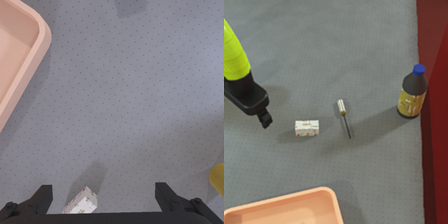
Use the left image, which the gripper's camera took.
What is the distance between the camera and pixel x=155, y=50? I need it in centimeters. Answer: ~28.0 cm
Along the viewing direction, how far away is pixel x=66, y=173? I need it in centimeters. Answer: ~29.6 cm
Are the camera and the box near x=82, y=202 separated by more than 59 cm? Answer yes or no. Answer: no
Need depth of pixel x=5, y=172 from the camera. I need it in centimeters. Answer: ~28.7 cm
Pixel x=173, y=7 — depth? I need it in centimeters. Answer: ~27.3 cm
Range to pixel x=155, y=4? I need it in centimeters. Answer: ~27.1 cm
